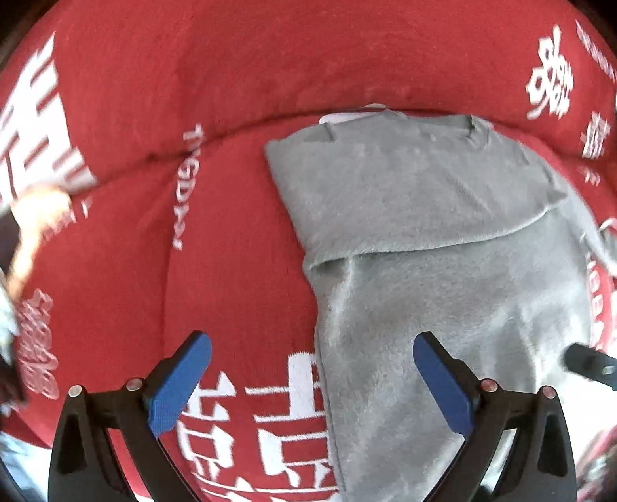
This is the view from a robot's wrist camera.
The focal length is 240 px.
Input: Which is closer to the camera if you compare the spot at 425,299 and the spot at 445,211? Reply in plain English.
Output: It looks like the spot at 425,299 is nearer.
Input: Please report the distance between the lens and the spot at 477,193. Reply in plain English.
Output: About 24.1 cm from the camera.
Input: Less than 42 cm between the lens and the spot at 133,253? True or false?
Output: True
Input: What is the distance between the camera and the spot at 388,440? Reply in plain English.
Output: Depth: 15.6 cm.
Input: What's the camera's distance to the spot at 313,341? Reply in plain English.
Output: The spot at 313,341 sits about 19.3 cm away.
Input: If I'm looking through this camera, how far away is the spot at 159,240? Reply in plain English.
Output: It's roughly 26.8 cm from the lens.
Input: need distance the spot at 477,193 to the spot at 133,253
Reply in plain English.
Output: That's roughly 43.9 cm.
